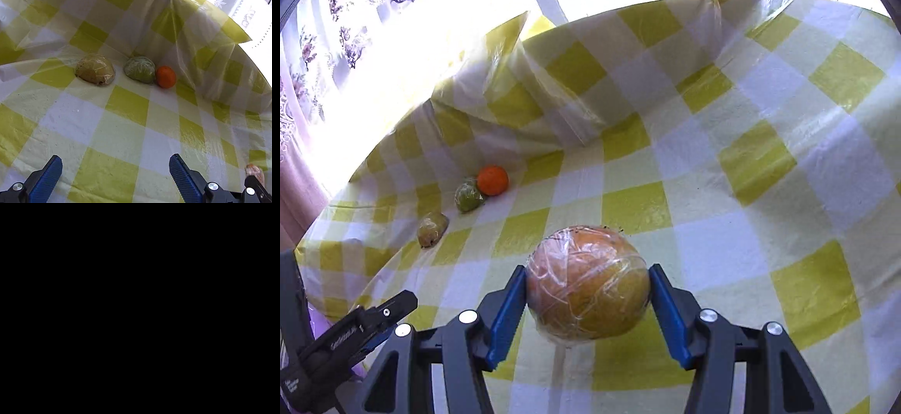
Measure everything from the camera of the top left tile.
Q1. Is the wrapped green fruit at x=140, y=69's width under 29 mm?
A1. No

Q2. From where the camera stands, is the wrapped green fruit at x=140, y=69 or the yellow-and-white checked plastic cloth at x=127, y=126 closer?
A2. The yellow-and-white checked plastic cloth

